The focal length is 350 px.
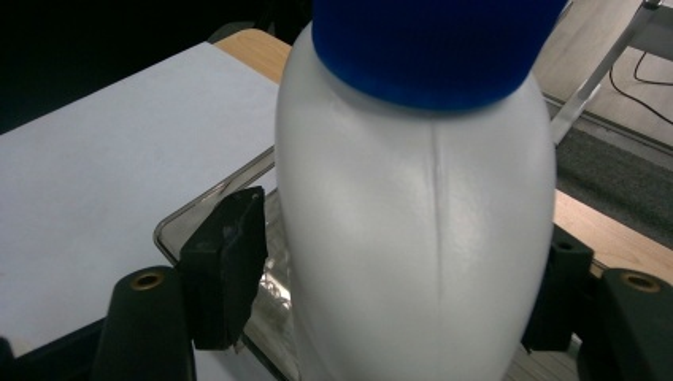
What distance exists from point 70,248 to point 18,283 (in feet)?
0.120

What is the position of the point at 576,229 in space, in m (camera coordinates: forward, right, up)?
(0.308, 0.217, -0.035)

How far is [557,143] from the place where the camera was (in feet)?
3.991

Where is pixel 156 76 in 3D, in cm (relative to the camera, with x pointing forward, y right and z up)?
(39.1, -20.5, 12.9)

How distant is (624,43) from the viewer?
118.7 centimetres

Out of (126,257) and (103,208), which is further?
(103,208)

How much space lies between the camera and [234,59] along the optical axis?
41.6cm

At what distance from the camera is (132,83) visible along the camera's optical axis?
1.252ft

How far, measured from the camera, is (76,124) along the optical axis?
341 millimetres

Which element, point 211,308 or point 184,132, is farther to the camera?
point 184,132

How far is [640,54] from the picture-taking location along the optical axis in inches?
63.04

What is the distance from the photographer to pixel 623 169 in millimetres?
1187

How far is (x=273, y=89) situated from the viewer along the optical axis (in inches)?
15.20

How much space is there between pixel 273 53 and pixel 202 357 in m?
0.374

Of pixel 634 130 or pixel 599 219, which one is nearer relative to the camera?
pixel 599 219

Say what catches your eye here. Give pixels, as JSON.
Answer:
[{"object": "white bottle", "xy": [413, 238]}]

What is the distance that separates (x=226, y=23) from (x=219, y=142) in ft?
4.719

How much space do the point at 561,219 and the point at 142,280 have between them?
0.348 metres
